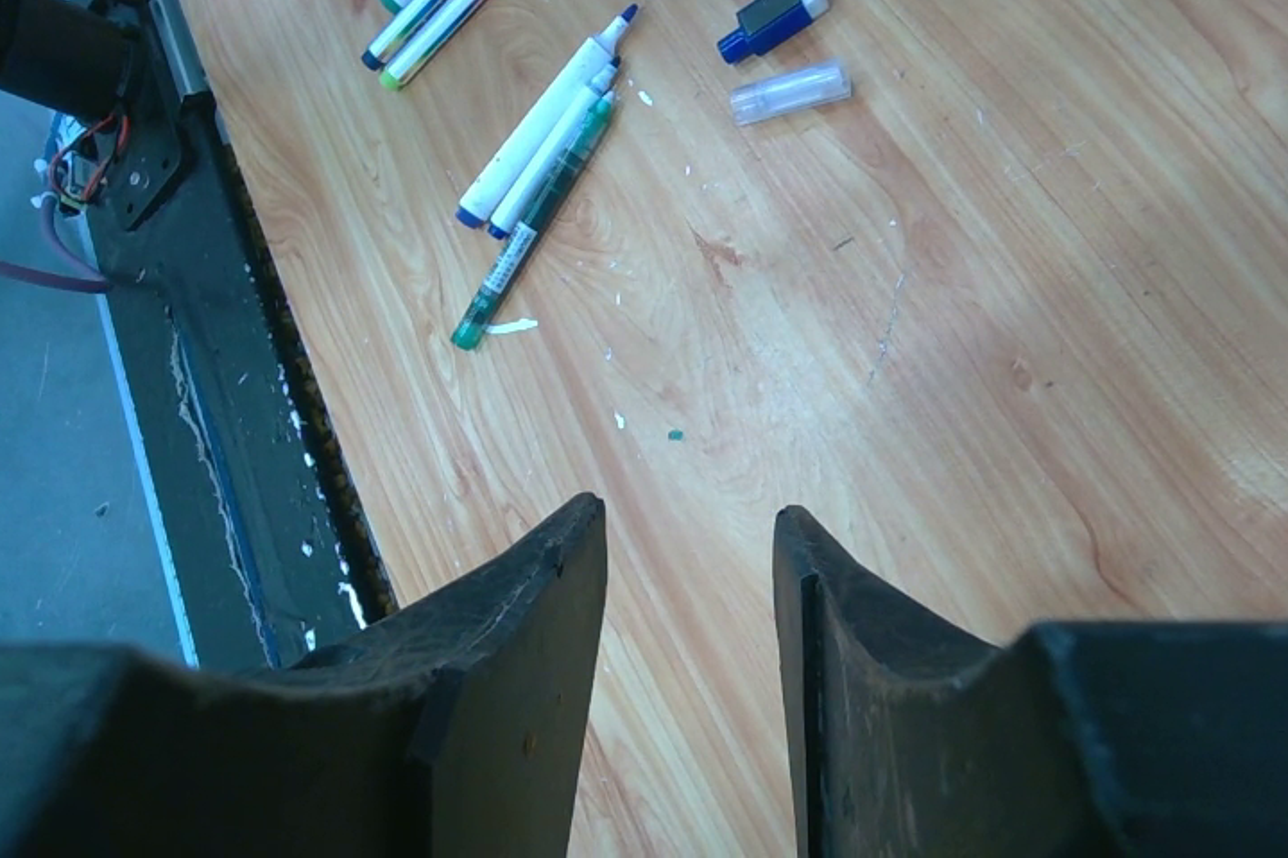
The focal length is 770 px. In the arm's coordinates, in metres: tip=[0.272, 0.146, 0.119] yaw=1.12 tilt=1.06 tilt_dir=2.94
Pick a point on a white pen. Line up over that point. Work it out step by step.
White pen: at (543, 163)
Where the gripper would land: (842, 518)
Offset right in the image ≈ -0.116 m
Offset up in the image ≈ 0.141 m
Image right, in the arm's axes = (cos(yaw), sin(yaw)) = (cos(1.12), sin(1.12)) = (0.436, 0.900)
Image up, in the arm's axes = (-sin(yaw), cos(yaw)) = (-0.900, 0.436)
Move = offset right × image right + offset up × image up = -0.116 × (0.436, 0.900) + 0.141 × (-0.900, 0.436) = (-0.177, -0.043) m
New position = tip + move = (0.272, 0.146) + (-0.177, -0.043) = (0.095, 0.103) m
Distance to move = √((-0.177)² + (-0.043)²) = 0.182 m
Lined up before moving (within 0.02 m)? 0.182 ≥ 0.02, so no
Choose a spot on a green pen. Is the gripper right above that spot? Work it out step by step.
Green pen: at (538, 217)
Where the gripper would land: (842, 518)
Offset right in the image ≈ -0.121 m
Offset up in the image ≈ 0.121 m
Image right, in the arm's axes = (cos(yaw), sin(yaw)) = (cos(1.12), sin(1.12)) = (0.436, 0.900)
Image up, in the arm's axes = (-sin(yaw), cos(yaw)) = (-0.900, 0.436)
Move = offset right × image right + offset up × image up = -0.121 × (0.436, 0.900) + 0.121 × (-0.900, 0.436) = (-0.162, -0.056) m
New position = tip + move = (0.272, 0.146) + (-0.162, -0.056) = (0.110, 0.090) m
Distance to move = √((-0.162)² + (-0.056)²) = 0.171 m
Lined up (within 0.02 m)? 0.171 ≥ 0.02, so no
